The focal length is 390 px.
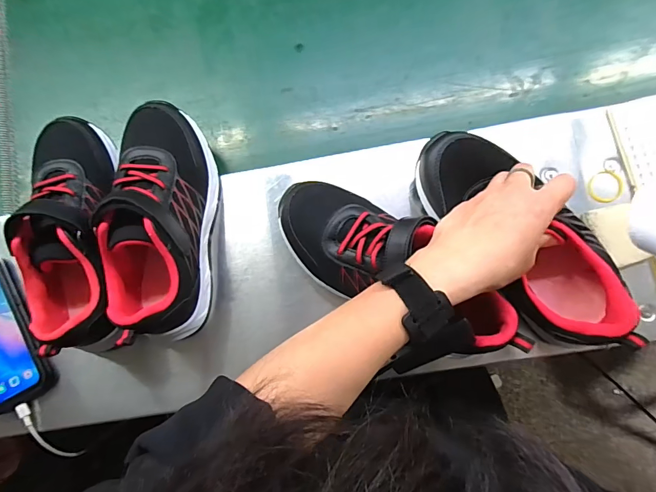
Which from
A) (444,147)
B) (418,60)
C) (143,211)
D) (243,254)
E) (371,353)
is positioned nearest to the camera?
(371,353)

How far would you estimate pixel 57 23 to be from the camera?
1.566ft

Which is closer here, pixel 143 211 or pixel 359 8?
pixel 143 211

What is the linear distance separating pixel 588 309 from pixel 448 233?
174mm

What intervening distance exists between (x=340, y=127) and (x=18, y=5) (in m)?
0.430

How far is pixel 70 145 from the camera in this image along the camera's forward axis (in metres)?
0.386

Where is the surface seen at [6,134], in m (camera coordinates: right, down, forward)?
(-0.391, -0.134, 0.474)

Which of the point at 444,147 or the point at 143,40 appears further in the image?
the point at 143,40

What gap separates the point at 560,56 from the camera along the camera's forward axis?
1.491 ft

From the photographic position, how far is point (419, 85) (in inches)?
17.94

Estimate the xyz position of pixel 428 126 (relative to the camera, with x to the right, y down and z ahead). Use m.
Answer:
(0.114, -0.134, 0.450)

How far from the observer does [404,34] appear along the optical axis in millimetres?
467

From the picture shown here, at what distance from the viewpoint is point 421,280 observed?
269mm

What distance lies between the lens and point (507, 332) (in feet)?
1.007

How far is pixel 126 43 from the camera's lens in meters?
0.481

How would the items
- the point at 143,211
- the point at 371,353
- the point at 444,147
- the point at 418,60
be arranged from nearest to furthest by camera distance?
the point at 371,353 → the point at 143,211 → the point at 444,147 → the point at 418,60

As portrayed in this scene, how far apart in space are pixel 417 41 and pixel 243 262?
324mm

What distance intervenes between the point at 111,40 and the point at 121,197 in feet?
0.881

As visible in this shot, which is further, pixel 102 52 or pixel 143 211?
pixel 102 52

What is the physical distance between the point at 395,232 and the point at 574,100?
288 millimetres

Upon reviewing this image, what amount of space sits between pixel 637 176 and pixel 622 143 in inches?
1.42

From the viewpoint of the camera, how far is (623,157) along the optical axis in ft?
1.312

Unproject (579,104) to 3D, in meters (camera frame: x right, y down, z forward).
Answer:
(0.278, -0.154, 0.442)
